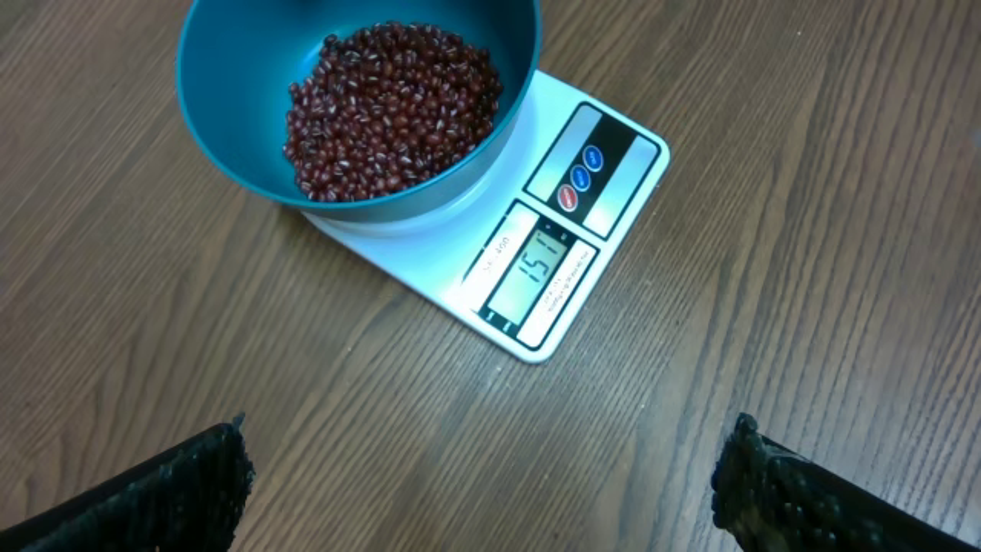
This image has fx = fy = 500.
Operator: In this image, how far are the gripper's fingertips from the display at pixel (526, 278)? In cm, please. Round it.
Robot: 18cm
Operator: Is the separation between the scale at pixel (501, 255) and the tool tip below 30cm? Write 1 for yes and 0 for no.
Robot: 1
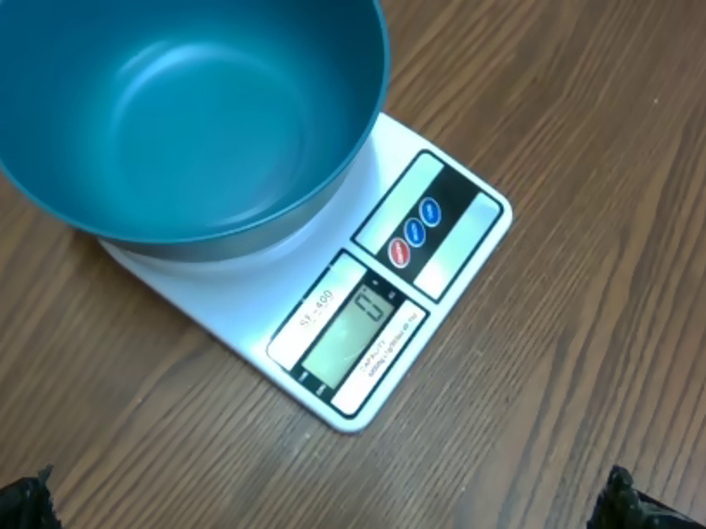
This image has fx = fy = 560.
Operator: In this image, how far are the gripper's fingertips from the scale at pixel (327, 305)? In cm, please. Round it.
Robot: 19cm
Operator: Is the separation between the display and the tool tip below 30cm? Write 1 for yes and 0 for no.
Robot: 1
